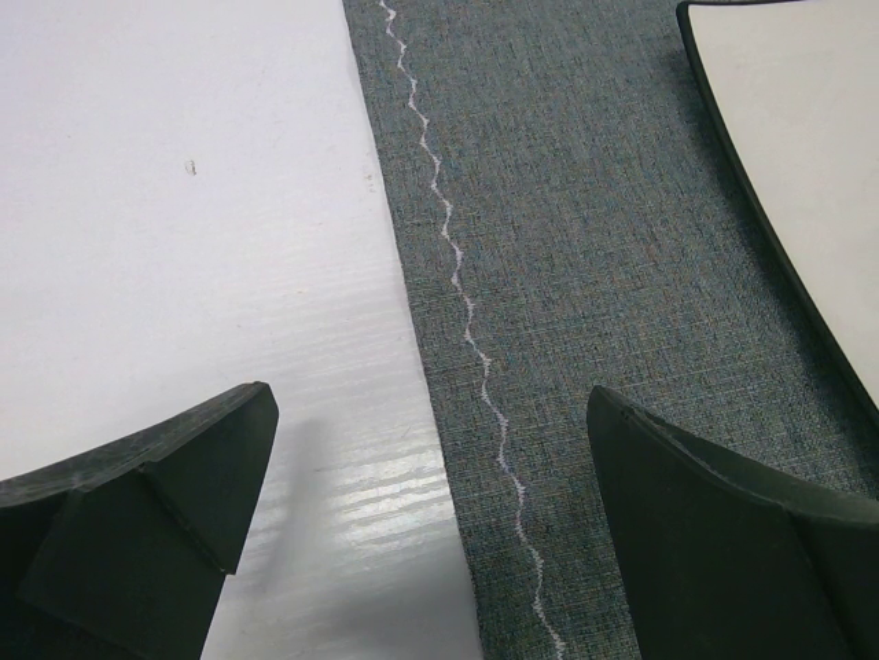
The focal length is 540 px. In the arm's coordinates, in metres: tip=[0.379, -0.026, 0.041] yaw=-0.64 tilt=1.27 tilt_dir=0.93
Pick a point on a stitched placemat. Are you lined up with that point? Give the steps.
Stitched placemat: pixel (584, 248)
Where the gripper would land if lowered straight down: (431, 420)
Gap right in the picture: about 0.056 m
Gap up in the picture: about 0.067 m
Picture right, in the arm's axes = (cos(yaw), sin(yaw)) = (cos(-0.64), sin(-0.64)) = (0.802, -0.597)
Picture up, in the arm's axes = (-sin(yaw), cos(yaw)) = (0.597, 0.802)
Move = gap right * picture right + gap up * picture up = 0.056 * (0.802, -0.597) + 0.067 * (0.597, 0.802) = (0.085, 0.020) m
New position = tip + move = (0.379, -0.026) + (0.085, 0.020) = (0.464, -0.006) m
Length of the move = sqrt(0.085^2 + 0.020^2) = 0.087 m
Lined up (within 0.02 m)? 0.087 >= 0.02, so no
